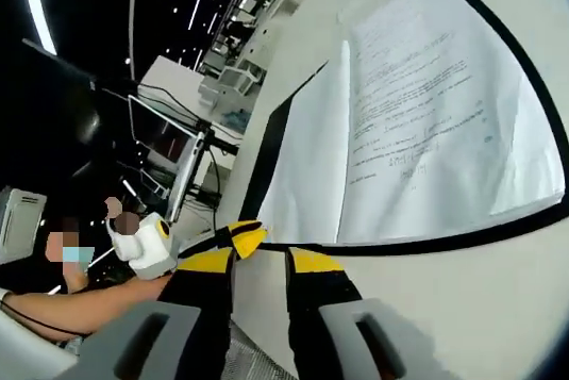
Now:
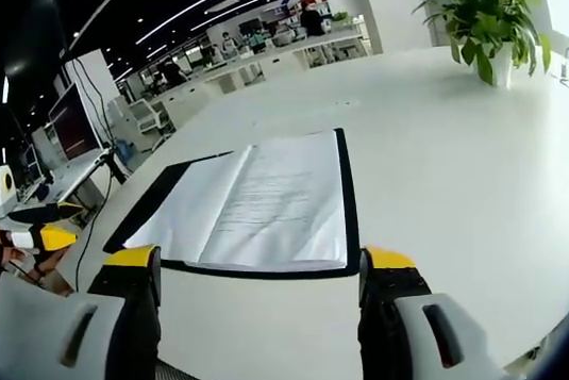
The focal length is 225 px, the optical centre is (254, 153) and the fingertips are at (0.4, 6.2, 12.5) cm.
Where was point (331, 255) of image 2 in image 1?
[548, 187]
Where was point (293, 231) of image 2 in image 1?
[472, 148]
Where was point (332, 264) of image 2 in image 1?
[547, 202]
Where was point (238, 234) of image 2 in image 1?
[386, 179]
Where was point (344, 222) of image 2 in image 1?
[541, 108]
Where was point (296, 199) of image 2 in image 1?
[450, 84]
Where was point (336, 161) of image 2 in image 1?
[466, 6]
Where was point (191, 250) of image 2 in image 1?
[325, 225]
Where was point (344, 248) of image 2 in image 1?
[558, 165]
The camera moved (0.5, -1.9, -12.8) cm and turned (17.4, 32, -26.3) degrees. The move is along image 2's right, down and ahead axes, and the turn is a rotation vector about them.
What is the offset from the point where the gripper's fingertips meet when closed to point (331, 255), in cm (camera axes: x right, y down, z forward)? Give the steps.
Same point in image 1: (548, 187)
Lens distortion: too large to triangulate
Estimated depth ≈ 20.5 cm
Right of the camera ≈ 7.9 cm
Down from the camera ≈ 10.5 cm
From the fingertips = (right, down, depth) - fingertips = (7.9, 10.5, 20.5) - (0.4, 6.2, 12.5) = (7.5, 4.3, 8.0) cm
Would closing now pinch that exact spot? no
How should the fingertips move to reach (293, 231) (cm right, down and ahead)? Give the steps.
Same point in image 1: (472, 148)
Lens distortion: too large to triangulate
Estimated depth ≈ 25.7 cm
Right of the camera ≈ 4.6 cm
Down from the camera ≈ 9.4 cm
From the fingertips = (right, down, depth) - fingertips = (4.6, 9.4, 25.7) - (0.4, 6.2, 12.5) = (4.2, 3.2, 13.2) cm
Would closing now pinch that exact spot? no
